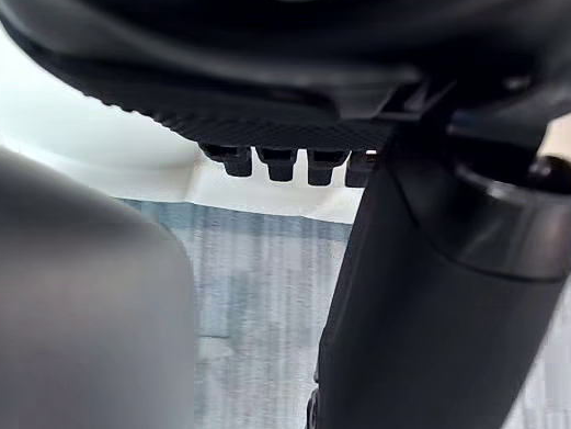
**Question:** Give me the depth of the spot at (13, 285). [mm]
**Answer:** About 105 mm.

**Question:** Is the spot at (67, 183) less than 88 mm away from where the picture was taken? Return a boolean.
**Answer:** False

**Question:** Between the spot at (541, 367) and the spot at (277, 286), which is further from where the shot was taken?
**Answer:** The spot at (541, 367).

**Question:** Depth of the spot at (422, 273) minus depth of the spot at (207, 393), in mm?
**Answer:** About -509 mm.

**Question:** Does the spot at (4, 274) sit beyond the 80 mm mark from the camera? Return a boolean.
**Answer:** True

